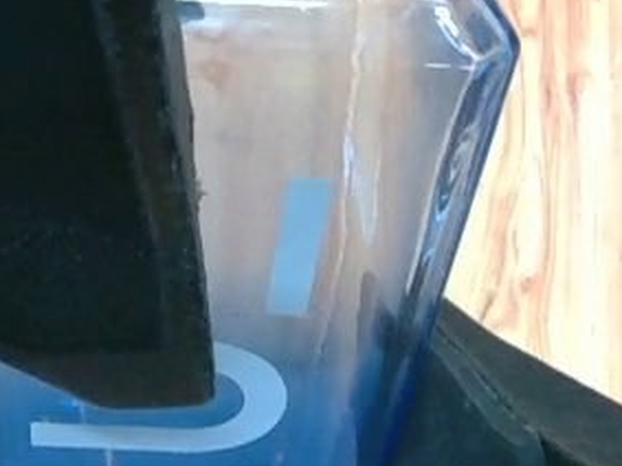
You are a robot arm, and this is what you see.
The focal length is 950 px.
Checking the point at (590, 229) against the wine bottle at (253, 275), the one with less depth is the wine bottle at (253, 275).
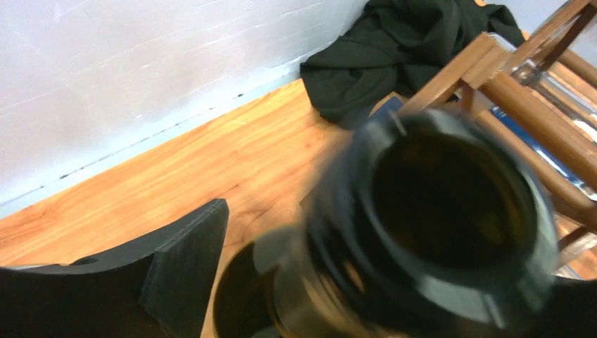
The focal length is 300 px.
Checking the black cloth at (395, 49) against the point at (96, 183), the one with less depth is the point at (96, 183).
